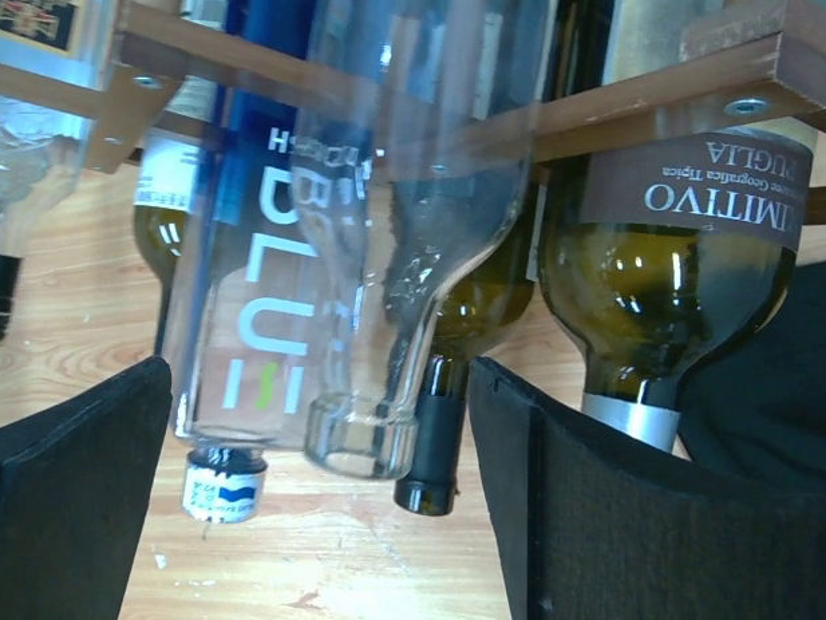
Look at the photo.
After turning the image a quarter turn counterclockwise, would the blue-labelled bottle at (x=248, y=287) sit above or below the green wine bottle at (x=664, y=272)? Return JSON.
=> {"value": "below"}
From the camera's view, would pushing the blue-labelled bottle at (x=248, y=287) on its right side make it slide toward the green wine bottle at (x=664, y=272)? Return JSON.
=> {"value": "no"}
